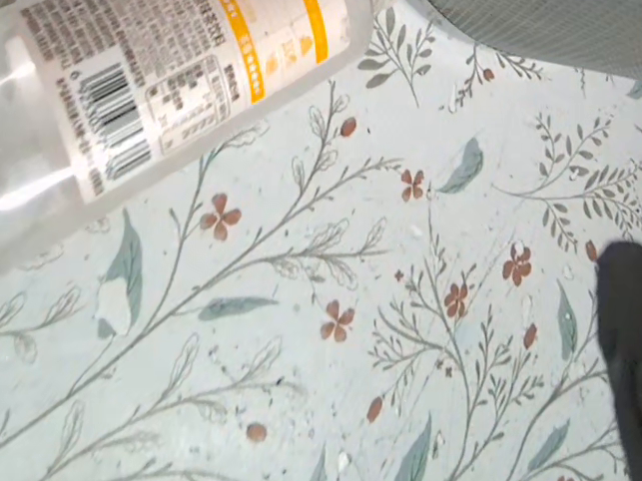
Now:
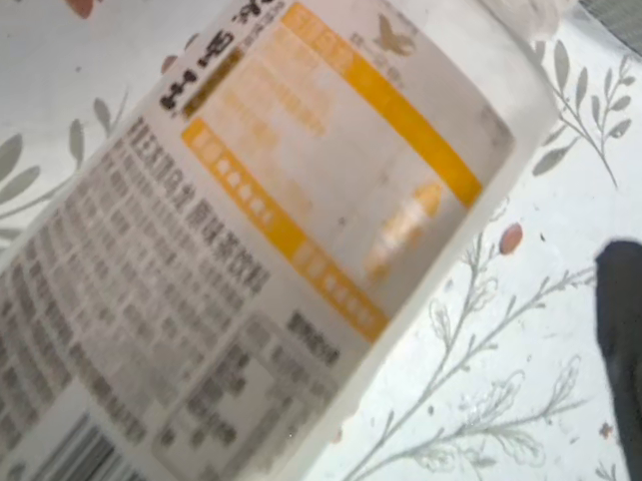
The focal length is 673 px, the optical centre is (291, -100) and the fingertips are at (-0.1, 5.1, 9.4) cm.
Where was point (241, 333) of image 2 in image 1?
[203, 61]
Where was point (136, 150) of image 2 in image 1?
out of view
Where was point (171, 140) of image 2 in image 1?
out of view
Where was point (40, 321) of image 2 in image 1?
[100, 15]
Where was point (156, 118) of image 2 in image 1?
out of view
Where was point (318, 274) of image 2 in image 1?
[246, 53]
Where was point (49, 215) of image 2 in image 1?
out of view
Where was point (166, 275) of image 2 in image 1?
[176, 19]
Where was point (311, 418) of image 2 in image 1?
[214, 121]
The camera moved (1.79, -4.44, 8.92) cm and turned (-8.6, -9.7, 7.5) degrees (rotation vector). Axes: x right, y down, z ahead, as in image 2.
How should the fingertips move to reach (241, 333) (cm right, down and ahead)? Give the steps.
In image 1: (203, 61)
Lens distortion: small
With the camera's turn undone = (203, 61) rotated by (8.6, 9.7, -7.5) degrees = (333, -41)
Parallax in y = -41 - 333 = -374 px
Pixels from centre = -41 - (-100) = 59 px
Depth = (focal length · move down - pixels from centre · move ahead) / parallax = (673 · (-4.44) - 59 · 8.92) / (-374) = (-2988.12 - 526.28) / (-374) = -3514.4 / (-374) = 9.4 cm
Right of the camera ≈ -0.7 cm
Down from the camera ≈ 5.7 cm
From the fingertips = (right, down, depth) - fingertips = (-0.7, 5.7, 9.4) - (-0.1, 5.1, 9.4) = (-0.6, 0.6, 0.0) cm
Would the fingertips close on that exact spot? yes
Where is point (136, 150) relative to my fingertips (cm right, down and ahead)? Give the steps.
In image 1: out of view, so can't triangulate
Depth ≈ 9.9 cm
Right of the camera ≈ -2.3 cm
Down from the camera ≈ 3.4 cm
From the fingertips = (right, down, depth) - fingertips = (-2.3, 3.4, 9.9) - (-0.1, 5.1, 9.4) = (-2.2, -1.7, 0.5) cm
Would the fingertips close on that exact spot? maybe
